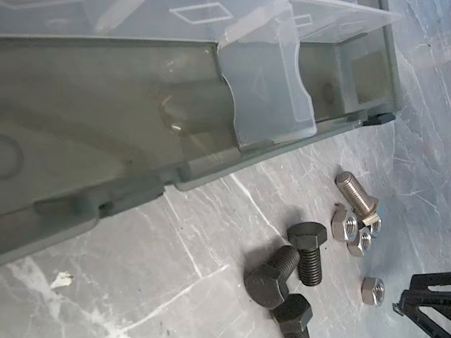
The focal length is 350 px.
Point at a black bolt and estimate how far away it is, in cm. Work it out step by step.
Position in the image: (308, 234)
Edge pixels: (307, 222), (307, 285)
Apparent size = 285 - 222 = 63 px
Actual size ≈ 4.3 cm
Depth = focal length × actual size / apparent size = 350 × 4.3 / 63 = 23.9 cm
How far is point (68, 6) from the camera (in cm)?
11.9
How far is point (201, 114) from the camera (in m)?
0.194
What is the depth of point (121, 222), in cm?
16.1
